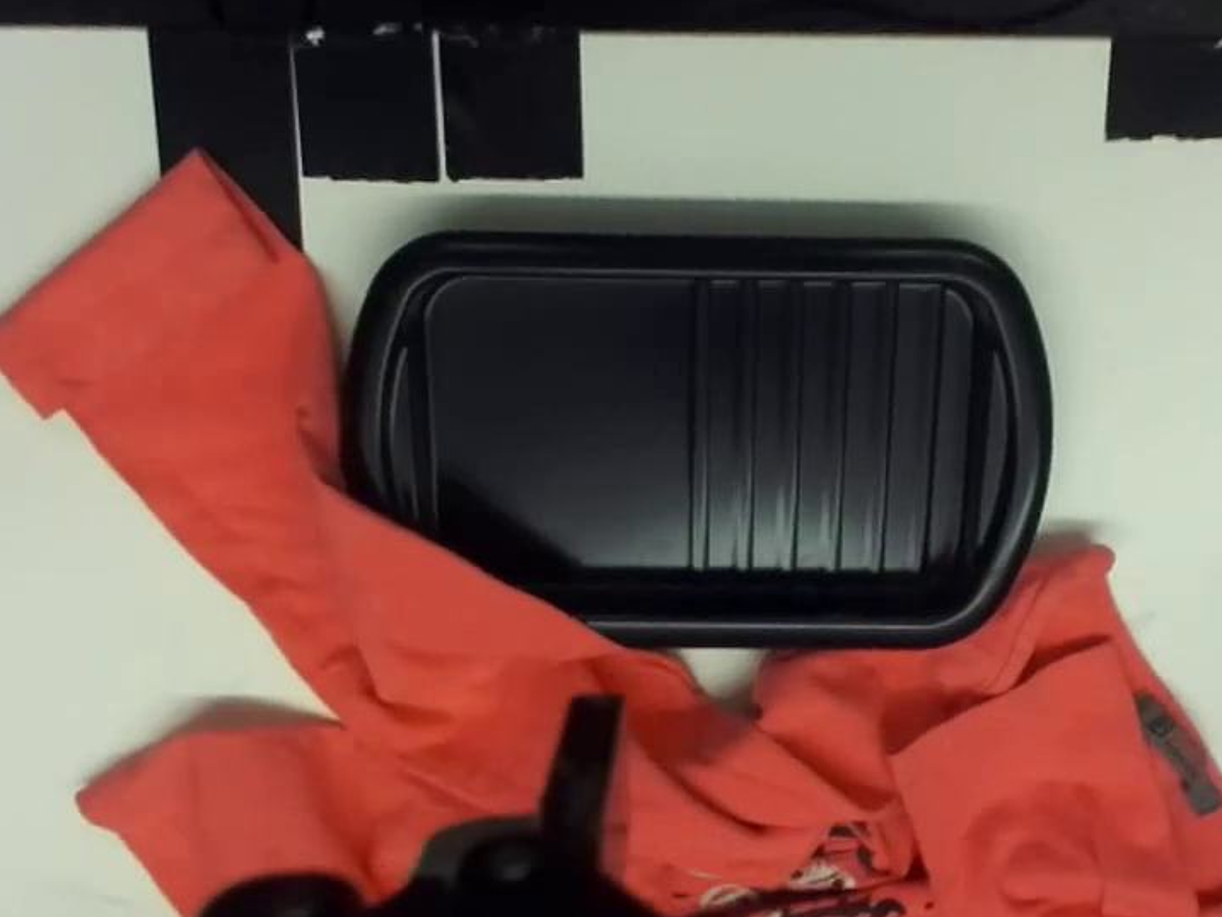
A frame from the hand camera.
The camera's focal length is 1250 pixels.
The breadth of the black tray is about 151mm.
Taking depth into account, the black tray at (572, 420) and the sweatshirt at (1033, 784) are 235mm apart.
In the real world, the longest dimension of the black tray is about 256mm.
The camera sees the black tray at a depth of 474mm.
